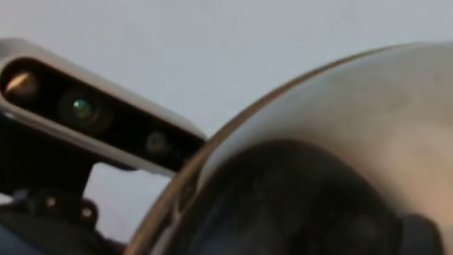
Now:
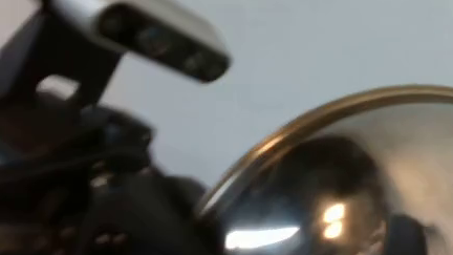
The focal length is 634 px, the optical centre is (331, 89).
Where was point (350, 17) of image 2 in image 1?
[235, 10]
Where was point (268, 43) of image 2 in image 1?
[169, 64]
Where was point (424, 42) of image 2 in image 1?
[311, 10]
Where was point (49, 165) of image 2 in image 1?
on the gripper
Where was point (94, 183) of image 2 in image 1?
on the gripper
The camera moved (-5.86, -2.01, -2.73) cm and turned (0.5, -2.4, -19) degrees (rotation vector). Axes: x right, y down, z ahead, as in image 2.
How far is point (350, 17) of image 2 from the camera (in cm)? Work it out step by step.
Match in image 1: (235, 10)
Lens distortion: small
Corrected for the turn = (235, 10) rotated by (-0.5, 2.4, 19) degrees = (291, -7)
Parallax in x = 291 - 350 = -59 px
Pixels from centre = 291 - 331 = -40 px
Depth = (focal length · move right - pixels from centre · move ahead) / parallax = (634 · (-5.86) - (-40) · (-2.73)) / (-59) = (-3715.24 - 109.2) / (-59) = -3824.44 / (-59) = 64.8 cm
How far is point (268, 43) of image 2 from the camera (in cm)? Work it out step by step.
Match in image 1: (169, 64)
Lens distortion: small
Corrected for the turn = (169, 64) rotated by (-0.5, 2.4, 19) degrees = (212, 23)
Parallax in x = 212 - 268 = -56 px
Pixels from centre = 212 - 331 = -119 px
Depth = (focal length · move right - pixels from centre · move ahead) / parallax = (634 · (-5.86) - (-119) · (-2.73)) / (-56) = (-3715.24 - 324.87) / (-56) = -4040.11 / (-56) = 72.1 cm
